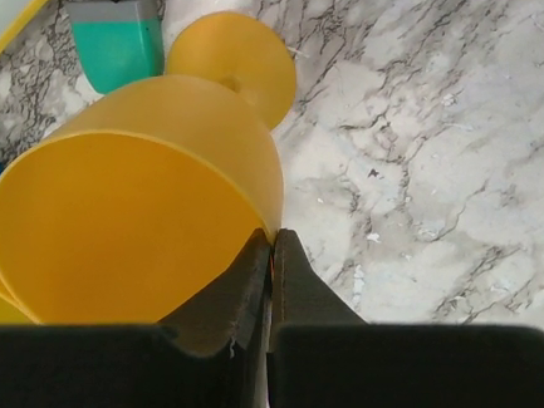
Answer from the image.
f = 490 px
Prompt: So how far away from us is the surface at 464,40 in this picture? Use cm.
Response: 25 centimeters

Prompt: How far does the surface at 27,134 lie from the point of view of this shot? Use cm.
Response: 33 centimeters

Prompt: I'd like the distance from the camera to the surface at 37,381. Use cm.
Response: 3 centimeters

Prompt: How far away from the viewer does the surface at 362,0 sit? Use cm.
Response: 25 centimeters

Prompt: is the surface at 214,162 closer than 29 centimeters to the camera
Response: yep

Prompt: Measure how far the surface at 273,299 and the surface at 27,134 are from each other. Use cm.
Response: 29 centimeters

